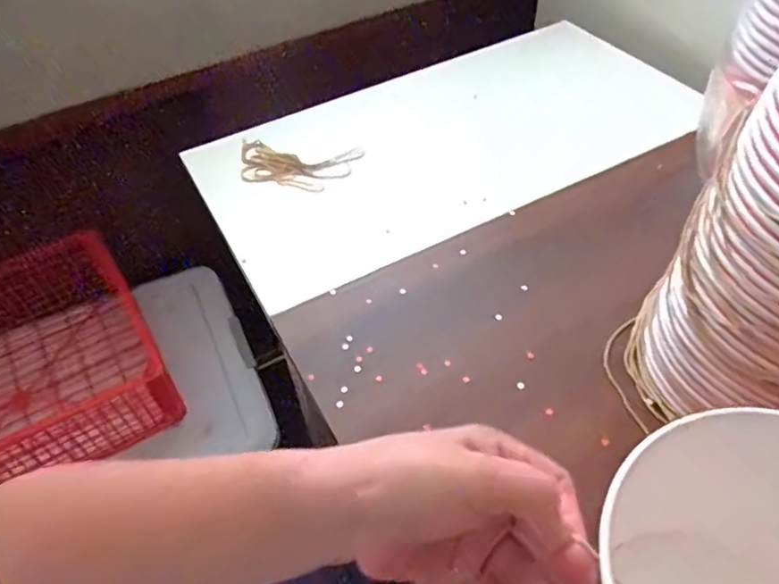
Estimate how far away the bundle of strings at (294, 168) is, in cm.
65.1
